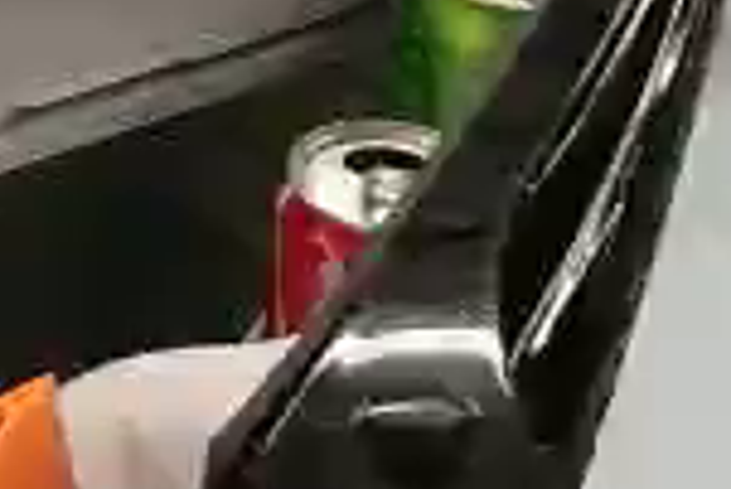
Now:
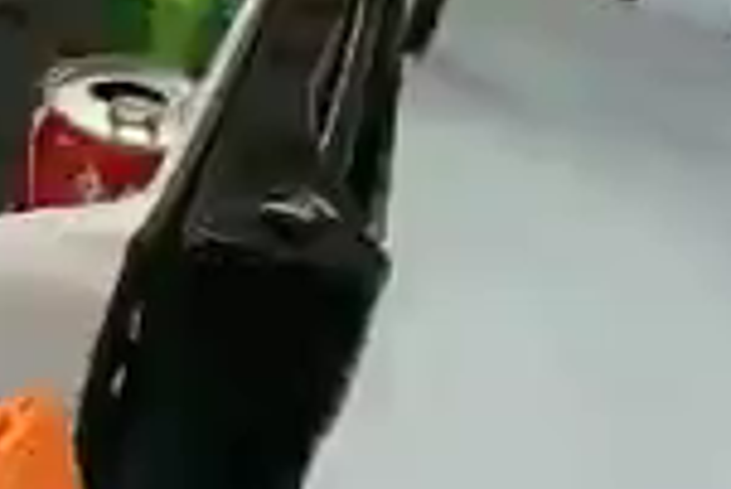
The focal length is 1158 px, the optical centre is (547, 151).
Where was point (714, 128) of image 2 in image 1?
out of view
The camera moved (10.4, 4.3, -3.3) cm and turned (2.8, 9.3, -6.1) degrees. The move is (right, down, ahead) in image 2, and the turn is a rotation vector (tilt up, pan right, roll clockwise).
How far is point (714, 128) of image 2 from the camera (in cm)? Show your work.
Same point in image 1: out of view, so can't triangulate
Estimated depth ≈ 269.3 cm
